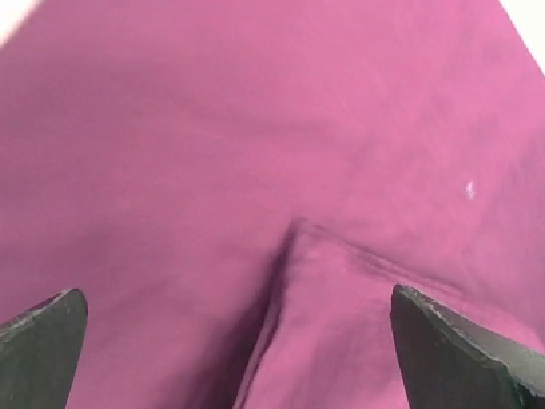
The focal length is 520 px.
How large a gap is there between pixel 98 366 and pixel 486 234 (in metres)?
0.286

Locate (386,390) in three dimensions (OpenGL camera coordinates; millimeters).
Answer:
(62, -102, -284)

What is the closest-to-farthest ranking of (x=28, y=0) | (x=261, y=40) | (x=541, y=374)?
(x=541, y=374), (x=28, y=0), (x=261, y=40)

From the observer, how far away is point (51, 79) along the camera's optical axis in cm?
21.5

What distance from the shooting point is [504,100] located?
0.378 m

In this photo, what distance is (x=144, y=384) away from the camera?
255mm

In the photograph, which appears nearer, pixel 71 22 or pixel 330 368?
pixel 71 22

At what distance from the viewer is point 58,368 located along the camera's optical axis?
12.5 centimetres

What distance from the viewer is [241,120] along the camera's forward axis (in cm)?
26.5

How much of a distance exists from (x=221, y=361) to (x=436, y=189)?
182mm

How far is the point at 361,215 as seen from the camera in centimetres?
31.7

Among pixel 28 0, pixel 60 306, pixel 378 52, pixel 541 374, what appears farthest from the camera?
pixel 378 52

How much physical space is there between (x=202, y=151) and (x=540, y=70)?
0.288m

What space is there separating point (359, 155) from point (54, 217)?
17.4cm

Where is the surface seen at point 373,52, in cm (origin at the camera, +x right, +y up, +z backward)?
(5.9, 8.9, -30.6)

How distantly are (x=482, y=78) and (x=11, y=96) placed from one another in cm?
29.8

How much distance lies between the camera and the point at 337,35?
0.953ft

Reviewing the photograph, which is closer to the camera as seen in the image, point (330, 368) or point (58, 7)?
point (58, 7)

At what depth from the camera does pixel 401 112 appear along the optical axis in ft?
1.062

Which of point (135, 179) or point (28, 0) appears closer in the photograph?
point (28, 0)

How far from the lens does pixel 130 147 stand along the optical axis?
237 millimetres

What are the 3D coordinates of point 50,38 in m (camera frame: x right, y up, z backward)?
(-0.092, 0.068, -0.213)

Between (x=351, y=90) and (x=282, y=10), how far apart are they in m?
0.062
